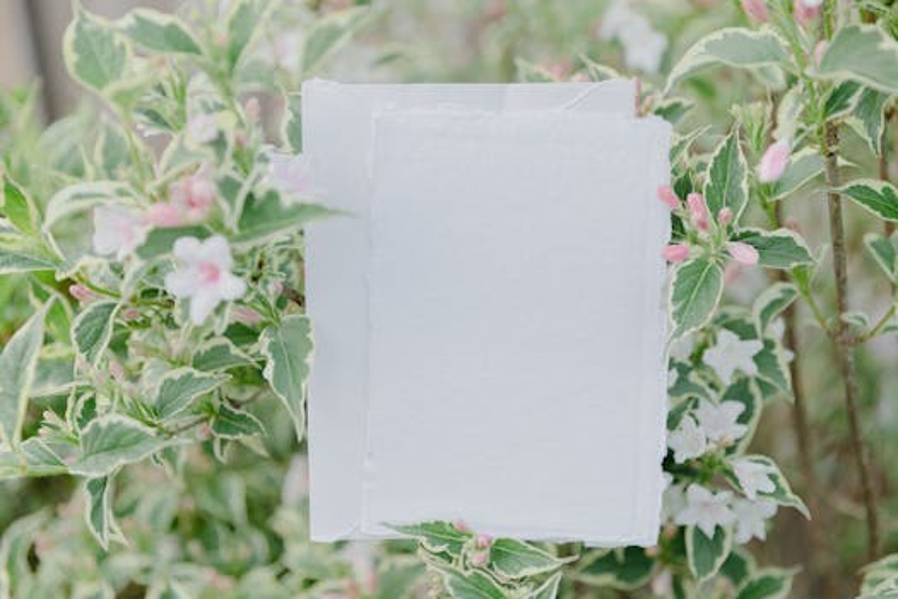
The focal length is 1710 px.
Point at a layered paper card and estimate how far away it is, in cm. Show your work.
Pixel: (488, 308)
Endpoints: (474, 86), (498, 534)
Size in pixels = sqrt((498 - 474)^2 + (534 - 86)^2) = 449 px
True size: about 18.2 cm
Depth = focal length * true size / size in pixels = 1710 * 18.2 / 449 = 69.3 cm
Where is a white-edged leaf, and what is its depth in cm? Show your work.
Pixel: (732, 52)
Endpoints: (671, 71), (784, 43)
Size in pixels = sqrt((784 - 671)^2 + (71 - 43)^2) = 116 px
True size: about 4.6 cm
Depth = focal length * true size / size in pixels = 1710 * 4.6 / 116 = 67.8 cm
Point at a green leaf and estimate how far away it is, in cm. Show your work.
Pixel: (289, 365)
Endpoints: (286, 317), (296, 437)
Size in pixels = sqrt((296 - 286)^2 + (437 - 317)^2) = 120 px
True size: about 4.8 cm
Depth = focal length * true size / size in pixels = 1710 * 4.8 / 120 = 68.4 cm
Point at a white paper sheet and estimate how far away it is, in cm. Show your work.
Pixel: (351, 262)
Endpoints: (313, 536), (437, 88)
Size in pixels = sqrt((437 - 313)^2 + (536 - 88)^2) = 465 px
True size: about 19.1 cm
Depth = focal length * true size / size in pixels = 1710 * 19.1 / 465 = 70.2 cm
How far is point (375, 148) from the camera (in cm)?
68.6
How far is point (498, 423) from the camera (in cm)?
69.9
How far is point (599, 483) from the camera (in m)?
0.699
